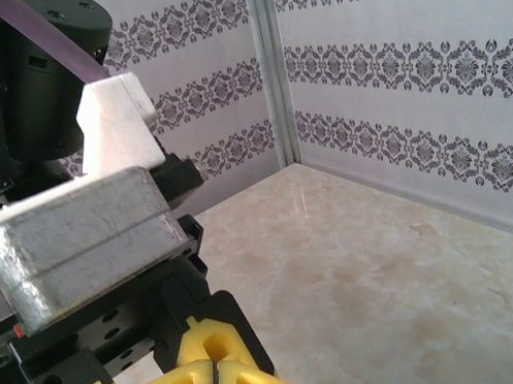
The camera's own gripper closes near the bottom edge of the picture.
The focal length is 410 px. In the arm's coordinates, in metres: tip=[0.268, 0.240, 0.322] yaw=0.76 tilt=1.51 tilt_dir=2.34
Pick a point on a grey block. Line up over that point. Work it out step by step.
Grey block: at (82, 246)
Going straight down, the gripper lands: below the image
Offset right in the image ≈ -0.024 m
Offset up in the image ≈ 0.017 m
Image right, in the arm's axes = (cos(yaw), sin(yaw)) = (cos(0.76), sin(0.76)) = (0.725, 0.689)
Image up, in the arm's axes = (-sin(yaw), cos(yaw)) = (-0.689, 0.725)
Move = offset right * image right + offset up * image up = -0.024 * (0.725, 0.689) + 0.017 * (-0.689, 0.725) = (-0.029, -0.004) m
Goal = tip + move = (0.268, 0.240) + (-0.029, -0.004) = (0.239, 0.236) m
Distance to move = sqrt((-0.029)^2 + (-0.004)^2) = 0.029 m
Lined up before moving (within 0.02 m)? 0.029 >= 0.02, so no
